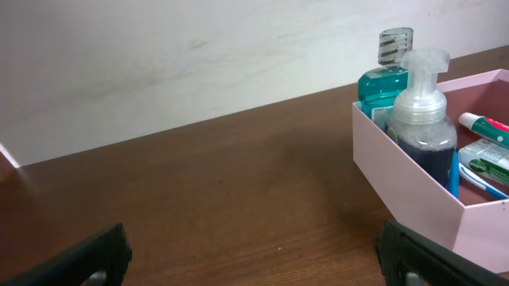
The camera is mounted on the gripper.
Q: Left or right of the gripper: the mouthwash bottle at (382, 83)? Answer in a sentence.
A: For alignment with the mouthwash bottle at (382, 83), the direction of travel is right.
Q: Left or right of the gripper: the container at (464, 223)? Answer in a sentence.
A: For alignment with the container at (464, 223), the direction of travel is right.
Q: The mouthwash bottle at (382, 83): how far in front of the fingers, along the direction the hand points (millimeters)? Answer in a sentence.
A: Projected onto the approach axis, the distance from the fingertips to the mouthwash bottle at (382, 83) comes to 218 millimeters.
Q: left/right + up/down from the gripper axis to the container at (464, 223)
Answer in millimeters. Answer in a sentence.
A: Aligning the claw with the container at (464, 223) in the end effector's frame takes 148 millimeters to the right and 58 millimeters down.
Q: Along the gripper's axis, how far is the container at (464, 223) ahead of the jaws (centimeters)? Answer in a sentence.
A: Along the tool axis, the container at (464, 223) sits beyond the tool tip by 6.7 centimeters.
